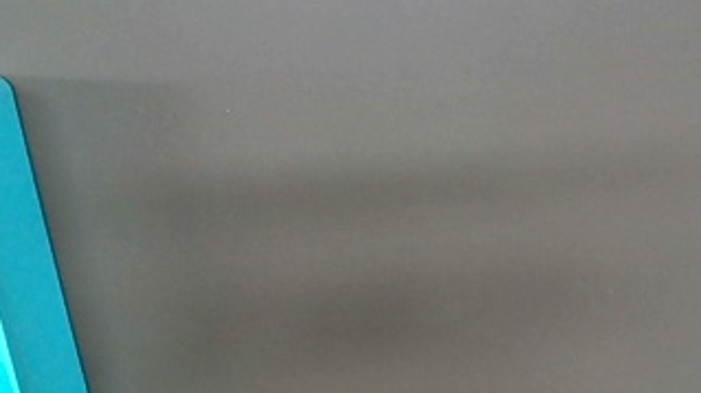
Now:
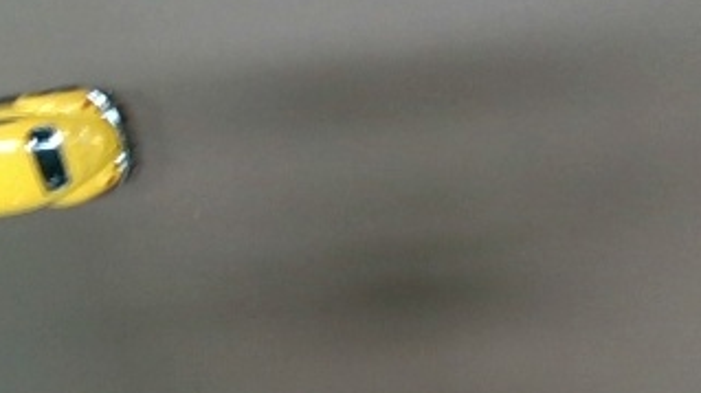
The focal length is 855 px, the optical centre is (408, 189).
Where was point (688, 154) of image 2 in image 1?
[553, 81]
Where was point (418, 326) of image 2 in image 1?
[372, 193]
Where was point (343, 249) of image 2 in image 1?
[324, 136]
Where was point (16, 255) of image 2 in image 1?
[107, 132]
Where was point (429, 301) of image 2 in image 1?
[380, 176]
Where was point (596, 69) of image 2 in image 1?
[492, 21]
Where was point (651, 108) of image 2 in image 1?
[528, 49]
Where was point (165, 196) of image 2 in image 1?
[209, 95]
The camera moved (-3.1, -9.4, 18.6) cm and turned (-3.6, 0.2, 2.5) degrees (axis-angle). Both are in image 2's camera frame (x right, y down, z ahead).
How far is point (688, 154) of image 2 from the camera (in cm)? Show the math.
In image 1: (553, 81)
Lens distortion: small
Without the rotation = (553, 81) rotated by (3.6, -0.2, -2.5) degrees = (545, 20)
Shift in x = 545 − 688 = -143 px
Pixels from centre = 545 − 408 = 137 px
Depth = (focal length × move right − pixels from centre × move ahead) ÷ shift = (855 × (-3.1) − 137 × 18.6) ÷ (-143) = (-2650.5 − 2548.2) ÷ (-143) = -5198.7 ÷ (-143) = 36.4 cm
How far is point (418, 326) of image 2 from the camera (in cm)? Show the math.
In image 1: (372, 193)
Lens distortion: small
Without the rotation = (372, 193) rotated by (3.6, -0.2, -2.5) degrees = (368, 141)
Shift in y = 141 − 326 = -185 px
Pixels from centre = 141 − 189 = -48 px
Depth = (focal length × move down − pixels from centre × move ahead) ÷ shift = (855 × (-9.4) − (-48) × 18.6) ÷ (-185) = (-8037 − (-892.8)) ÷ (-185) = -7144.2 ÷ (-185) = 38.6 cm
